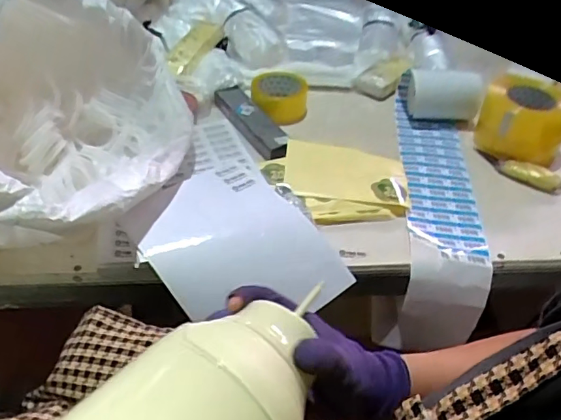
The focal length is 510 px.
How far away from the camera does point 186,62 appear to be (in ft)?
3.100

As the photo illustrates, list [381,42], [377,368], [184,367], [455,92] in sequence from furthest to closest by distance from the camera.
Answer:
[381,42], [455,92], [377,368], [184,367]

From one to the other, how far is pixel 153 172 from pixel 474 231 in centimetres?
44.4

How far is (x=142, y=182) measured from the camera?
0.608 meters

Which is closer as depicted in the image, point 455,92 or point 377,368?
point 377,368

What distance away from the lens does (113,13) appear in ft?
2.264

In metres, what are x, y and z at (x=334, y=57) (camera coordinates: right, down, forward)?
(0.103, -0.293, 0.978)

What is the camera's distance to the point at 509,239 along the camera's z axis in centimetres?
69.5

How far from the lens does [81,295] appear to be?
0.664 m

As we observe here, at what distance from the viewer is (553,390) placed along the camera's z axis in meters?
0.271

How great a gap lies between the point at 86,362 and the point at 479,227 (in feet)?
1.753

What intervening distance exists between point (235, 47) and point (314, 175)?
36.2 centimetres

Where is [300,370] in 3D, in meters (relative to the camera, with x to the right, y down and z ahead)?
(0.014, 0.115, 0.365)

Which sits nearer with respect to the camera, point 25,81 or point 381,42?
point 25,81

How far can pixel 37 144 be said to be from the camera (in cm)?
63.5

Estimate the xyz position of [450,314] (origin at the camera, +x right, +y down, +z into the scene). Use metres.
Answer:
(0.224, 0.138, 0.674)

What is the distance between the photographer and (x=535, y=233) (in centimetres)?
70.2

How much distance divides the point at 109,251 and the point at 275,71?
0.466 meters

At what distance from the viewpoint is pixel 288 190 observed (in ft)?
2.350

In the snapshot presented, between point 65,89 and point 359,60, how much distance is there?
532mm

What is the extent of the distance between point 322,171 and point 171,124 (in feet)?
0.759

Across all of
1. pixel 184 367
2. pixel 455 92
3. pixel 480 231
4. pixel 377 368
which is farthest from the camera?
pixel 455 92

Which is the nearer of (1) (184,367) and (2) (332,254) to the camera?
(1) (184,367)
